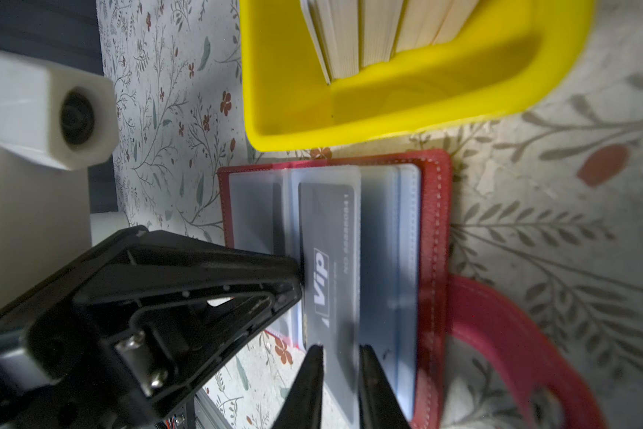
Would the yellow plastic tray at (x=418, y=80) be on the right or left hand side of a person looking over the camera's shoulder?
A. left B. right

B.

If this photo were flipped top-to-bottom, on which side would the yellow plastic tray at (x=418, y=80) appear, left or right?
A. right B. left

A.

